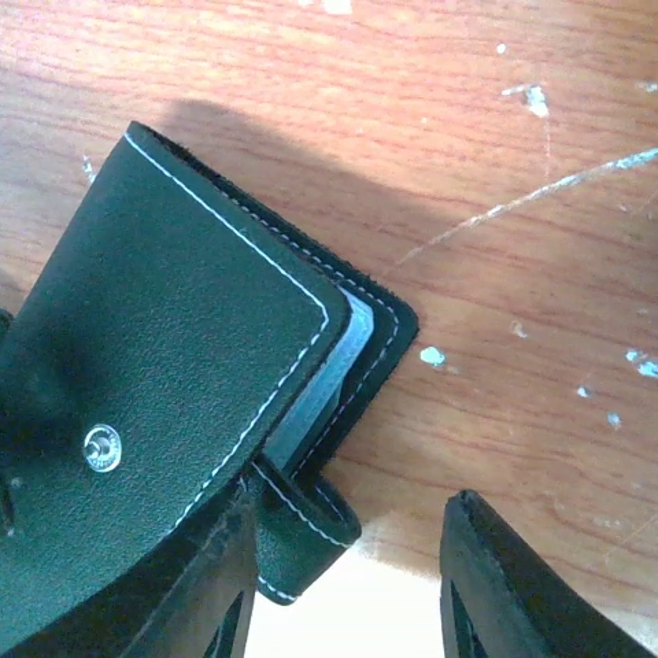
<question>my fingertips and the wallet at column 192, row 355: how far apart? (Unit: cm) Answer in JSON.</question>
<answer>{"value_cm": 4.0}</answer>
